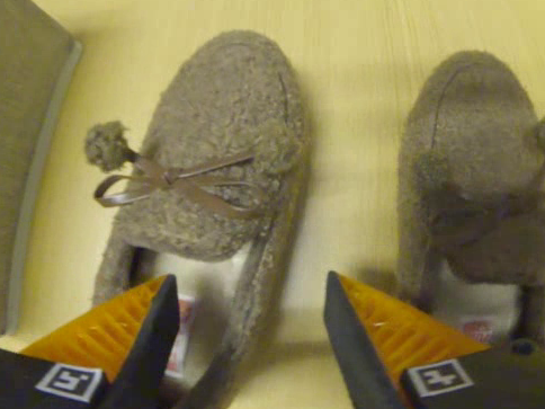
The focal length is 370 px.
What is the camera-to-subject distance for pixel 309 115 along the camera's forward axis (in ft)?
0.713

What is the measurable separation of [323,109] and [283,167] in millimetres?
84

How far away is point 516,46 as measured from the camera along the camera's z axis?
0.211 meters

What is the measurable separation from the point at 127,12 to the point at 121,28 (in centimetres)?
2.0

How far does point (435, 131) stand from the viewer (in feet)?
0.490

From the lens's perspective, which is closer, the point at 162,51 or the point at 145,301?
the point at 145,301

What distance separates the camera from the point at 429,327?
0.108 meters

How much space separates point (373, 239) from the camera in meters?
0.201

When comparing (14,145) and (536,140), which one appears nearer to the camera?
(536,140)

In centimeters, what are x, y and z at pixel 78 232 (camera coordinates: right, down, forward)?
(-12.8, 2.6, 22.2)

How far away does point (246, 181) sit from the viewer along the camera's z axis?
15.0 cm

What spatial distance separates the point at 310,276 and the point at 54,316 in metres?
0.176

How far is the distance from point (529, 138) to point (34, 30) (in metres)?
0.318

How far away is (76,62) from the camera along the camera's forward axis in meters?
0.249

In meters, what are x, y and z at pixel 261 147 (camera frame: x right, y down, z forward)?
(-0.004, -0.027, 0.153)

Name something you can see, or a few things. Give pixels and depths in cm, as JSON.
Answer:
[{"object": "table", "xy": [384, 60], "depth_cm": 21.9}]

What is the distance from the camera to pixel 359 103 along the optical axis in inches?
8.49
